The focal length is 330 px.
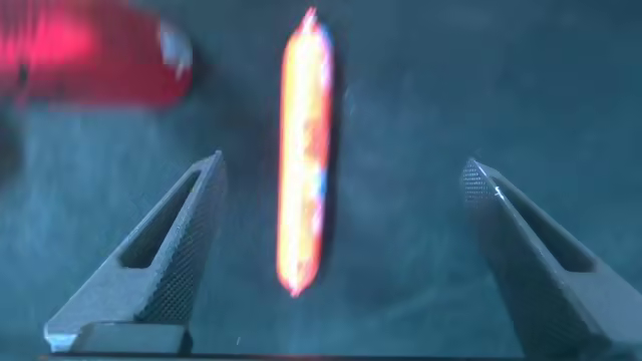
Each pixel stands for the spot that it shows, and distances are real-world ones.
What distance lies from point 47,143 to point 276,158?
159 mm

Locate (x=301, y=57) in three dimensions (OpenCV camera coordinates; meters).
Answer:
(-0.010, -0.071, 0.183)

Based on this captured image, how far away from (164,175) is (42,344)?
0.19 meters

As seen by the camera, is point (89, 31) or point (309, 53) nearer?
point (89, 31)

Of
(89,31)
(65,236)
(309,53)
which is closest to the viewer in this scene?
(89,31)

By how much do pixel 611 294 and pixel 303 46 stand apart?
0.17m

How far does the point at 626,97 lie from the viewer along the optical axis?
202mm

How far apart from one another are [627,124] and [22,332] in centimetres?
46.9

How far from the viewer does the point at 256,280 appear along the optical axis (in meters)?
0.24

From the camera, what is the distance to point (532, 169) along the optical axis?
0.702ft

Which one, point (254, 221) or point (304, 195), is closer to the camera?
point (304, 195)

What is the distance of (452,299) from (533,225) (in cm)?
16.6

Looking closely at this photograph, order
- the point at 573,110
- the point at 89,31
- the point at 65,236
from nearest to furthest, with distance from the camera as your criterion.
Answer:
the point at 89,31, the point at 573,110, the point at 65,236

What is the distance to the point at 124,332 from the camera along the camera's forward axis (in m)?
0.07

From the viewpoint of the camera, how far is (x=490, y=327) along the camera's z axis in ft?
0.80

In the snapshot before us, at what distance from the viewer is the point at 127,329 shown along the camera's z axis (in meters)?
0.07

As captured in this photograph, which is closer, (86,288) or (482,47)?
(86,288)

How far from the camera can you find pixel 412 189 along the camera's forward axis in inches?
8.67

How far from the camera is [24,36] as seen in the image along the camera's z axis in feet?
0.31

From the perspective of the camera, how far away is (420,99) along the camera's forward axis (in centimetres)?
20.7

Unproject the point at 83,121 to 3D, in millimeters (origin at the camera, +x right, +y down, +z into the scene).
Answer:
(-158, -42, 217)

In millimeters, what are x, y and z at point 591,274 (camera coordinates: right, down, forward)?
(66, 22, 78)

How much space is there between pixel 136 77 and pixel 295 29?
0.10 meters
